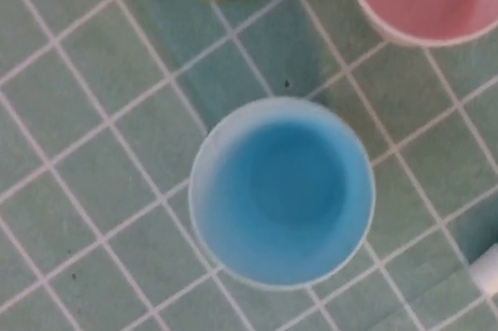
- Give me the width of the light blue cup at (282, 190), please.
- Approx. 79 millimeters.
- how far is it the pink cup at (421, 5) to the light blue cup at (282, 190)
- Approx. 122 millimeters.
